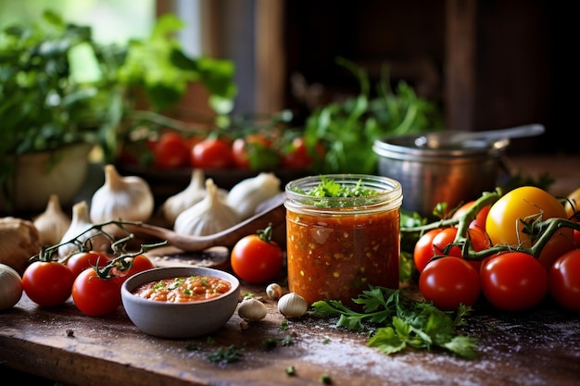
The glass jar appears at a camera distance of 808 millimetres.
A gripper closing on the glass jar needs an opening of about 98 millimetres.
The actual length of the ceramic bowl is close to 78 millimetres.
